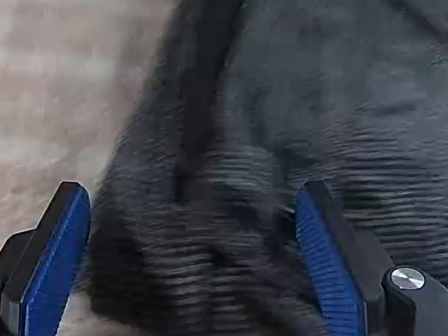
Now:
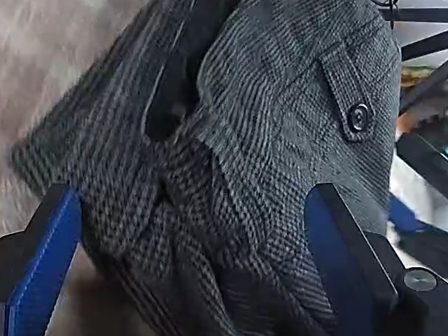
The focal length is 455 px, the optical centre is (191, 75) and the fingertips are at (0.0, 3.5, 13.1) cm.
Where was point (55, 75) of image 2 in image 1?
[85, 171]
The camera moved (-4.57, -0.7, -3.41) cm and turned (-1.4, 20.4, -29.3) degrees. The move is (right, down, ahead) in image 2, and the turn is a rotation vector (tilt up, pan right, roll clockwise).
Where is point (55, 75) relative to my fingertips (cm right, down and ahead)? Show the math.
In image 1: (85, 171)
Lens distortion: small
Corrected for the turn = (85, 171) rotated by (1.4, -20.4, 29.3) degrees = (-142, 55)
Shift in x = -142 − 55 = -197 px
Pixels from centre = -142 − 191 = -333 px
Depth = (focal length × move right − pixels from centre × move ahead) ÷ shift = (455 × (-4.57) − (-333) × (-3.41)) ÷ (-197) = (-2079.35 − 1135.53) ÷ (-197) = -3214.88 ÷ (-197) = 16.3 cm
Right of the camera = (x − centre x) × depth ÷ focal length = (55 − 191) × 16.3 ÷ 455 = -4.9 cm
Down from the camera = (y − centre y) × depth ÷ focal length = (75 − 75) × 16.3 ÷ 455 = 0.0 cm
Offset = (right, down, depth) − fingertips = (-4.9, 0.0, 16.3) − (0.0, 3.5, 13.1) = (-4.9, -3.5, 3.2) cm
Would the fingertips close on that exact spot? no
